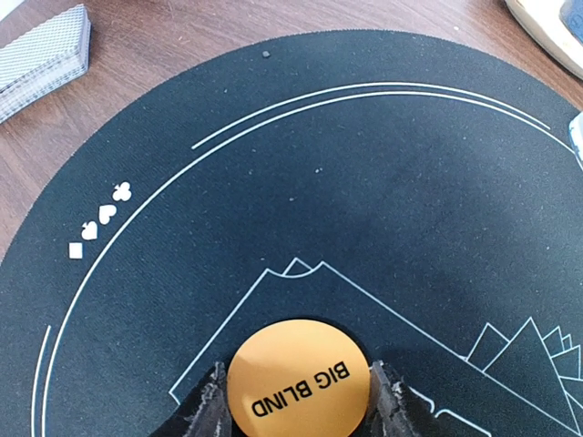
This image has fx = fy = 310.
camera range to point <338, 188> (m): 0.119
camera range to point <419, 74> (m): 0.144
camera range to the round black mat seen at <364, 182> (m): 0.121
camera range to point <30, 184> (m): 0.117
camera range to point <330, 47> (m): 0.147
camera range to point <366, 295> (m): 0.106
